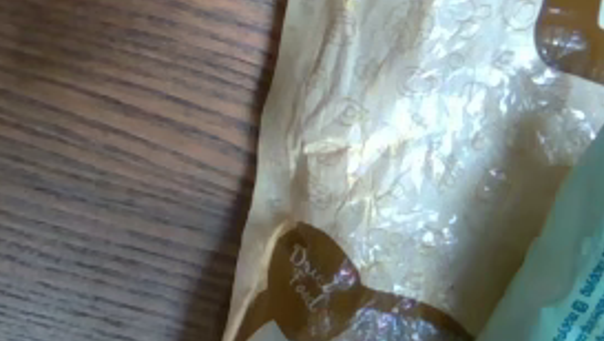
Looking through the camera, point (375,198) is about 0.13 metres away.
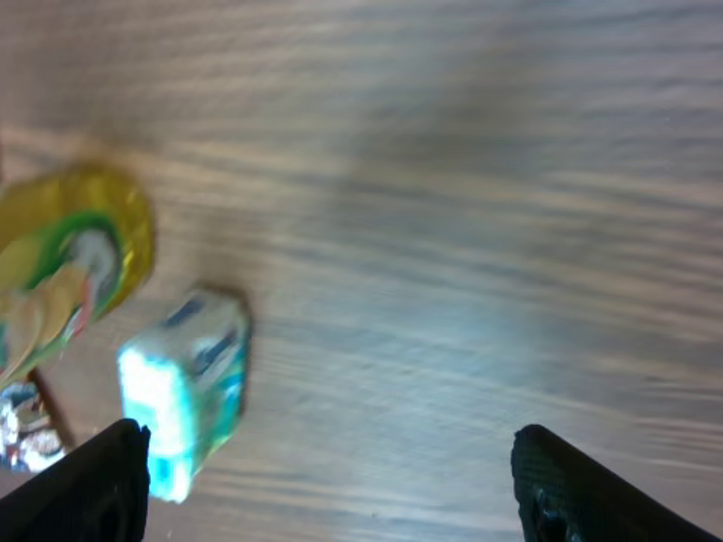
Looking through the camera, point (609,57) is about 0.14 metres away.
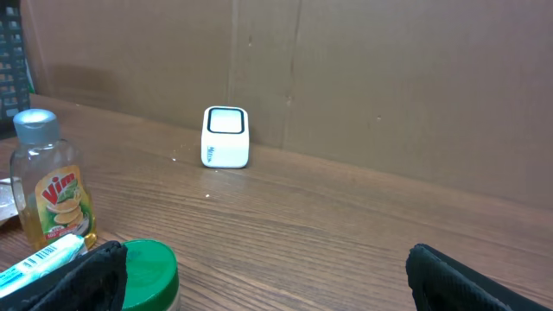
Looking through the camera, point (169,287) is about 0.21 metres away.
